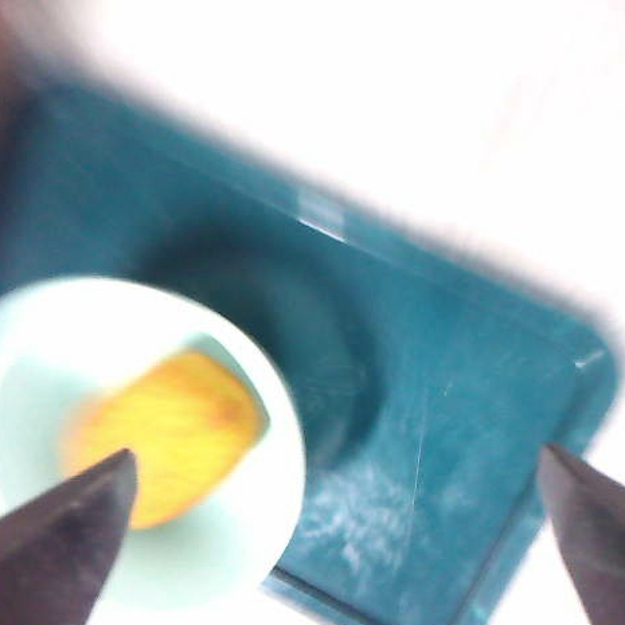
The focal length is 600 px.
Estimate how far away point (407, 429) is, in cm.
24.2
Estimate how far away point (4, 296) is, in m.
0.258
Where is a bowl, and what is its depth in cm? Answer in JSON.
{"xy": [31, 336], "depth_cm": 21.4}
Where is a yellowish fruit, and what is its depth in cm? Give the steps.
Pixel: (167, 437)
Edge pixels: (121, 387), (207, 495)
Size in pixels = sqrt((207 - 121)^2 + (495 - 387)^2) = 138 px
True size ≈ 4.9 cm
Depth = focal length * true size / size in pixels = 600 * 4.9 / 138 = 21.3 cm
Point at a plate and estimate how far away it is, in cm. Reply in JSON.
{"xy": [463, 403], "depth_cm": 23.6}
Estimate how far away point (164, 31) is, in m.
0.225
